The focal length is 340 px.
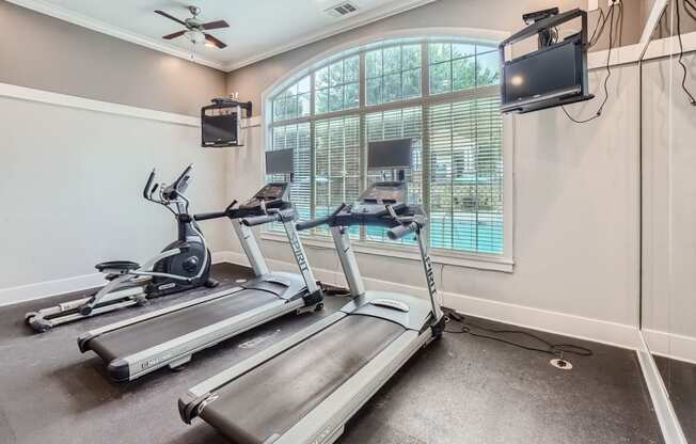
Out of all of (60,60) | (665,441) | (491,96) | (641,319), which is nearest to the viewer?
(665,441)

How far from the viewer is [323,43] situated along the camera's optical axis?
4.88 metres

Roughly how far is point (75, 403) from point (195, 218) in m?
2.18

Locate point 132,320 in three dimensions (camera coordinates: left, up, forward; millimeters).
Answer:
(1869, -858, 2980)

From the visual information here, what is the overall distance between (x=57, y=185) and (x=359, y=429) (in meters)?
4.74

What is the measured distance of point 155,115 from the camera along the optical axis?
17.1 feet

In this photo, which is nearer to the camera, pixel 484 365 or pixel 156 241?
pixel 484 365

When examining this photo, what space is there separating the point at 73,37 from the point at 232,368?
16.1 feet

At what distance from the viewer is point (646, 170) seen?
2756 mm

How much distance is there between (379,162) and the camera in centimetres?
330

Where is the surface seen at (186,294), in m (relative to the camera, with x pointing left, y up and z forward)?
(2.06, -0.92, 4.37)

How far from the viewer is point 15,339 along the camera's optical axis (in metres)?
3.05

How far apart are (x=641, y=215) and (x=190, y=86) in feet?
20.3

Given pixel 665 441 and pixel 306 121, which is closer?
pixel 665 441

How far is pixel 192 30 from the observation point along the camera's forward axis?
13.9 feet

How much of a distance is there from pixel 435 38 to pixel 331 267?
10.2 feet

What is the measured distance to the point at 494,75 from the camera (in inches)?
138

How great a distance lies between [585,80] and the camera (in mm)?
2561

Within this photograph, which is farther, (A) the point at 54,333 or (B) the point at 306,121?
(B) the point at 306,121

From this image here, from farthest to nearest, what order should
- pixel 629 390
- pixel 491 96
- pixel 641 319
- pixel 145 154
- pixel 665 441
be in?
pixel 145 154 → pixel 491 96 → pixel 641 319 → pixel 629 390 → pixel 665 441

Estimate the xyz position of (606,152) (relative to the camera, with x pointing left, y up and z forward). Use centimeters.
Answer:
(-220, 60, 292)

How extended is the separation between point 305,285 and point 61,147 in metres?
3.62

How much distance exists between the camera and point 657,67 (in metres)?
2.67
